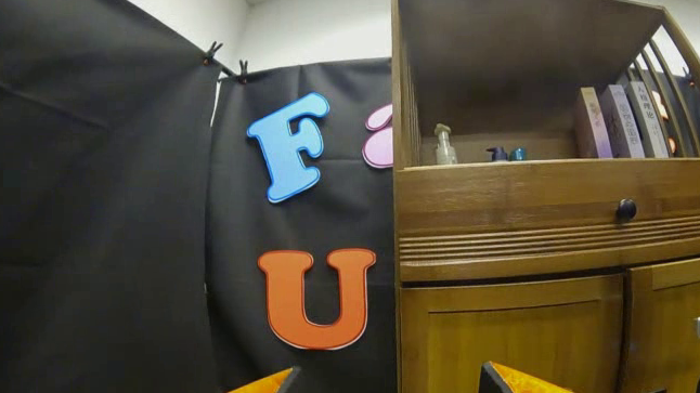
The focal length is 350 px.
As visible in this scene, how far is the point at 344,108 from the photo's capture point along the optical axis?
0.951m

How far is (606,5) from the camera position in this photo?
442 mm

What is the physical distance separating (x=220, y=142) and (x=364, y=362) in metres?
0.756

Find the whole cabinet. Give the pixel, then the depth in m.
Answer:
(573, 258), 0.309 m

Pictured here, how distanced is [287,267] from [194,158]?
0.400 meters

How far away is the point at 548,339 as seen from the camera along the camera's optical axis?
299mm

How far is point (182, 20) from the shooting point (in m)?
1.237

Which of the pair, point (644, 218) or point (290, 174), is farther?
point (290, 174)

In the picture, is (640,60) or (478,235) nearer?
(478,235)

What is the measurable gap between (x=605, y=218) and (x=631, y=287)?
9.9cm

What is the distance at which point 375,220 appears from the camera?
0.812m

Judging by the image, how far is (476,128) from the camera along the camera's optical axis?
2.444 ft

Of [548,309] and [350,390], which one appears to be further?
[350,390]

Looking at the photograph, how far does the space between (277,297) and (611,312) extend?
27.75 inches

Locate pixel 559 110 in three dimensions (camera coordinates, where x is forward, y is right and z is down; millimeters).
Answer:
(690, 486, -241)

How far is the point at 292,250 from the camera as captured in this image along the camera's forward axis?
2.719 feet

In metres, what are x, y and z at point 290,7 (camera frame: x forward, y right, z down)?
(1.650, -0.368, -1.194)

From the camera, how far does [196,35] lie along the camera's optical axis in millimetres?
1329
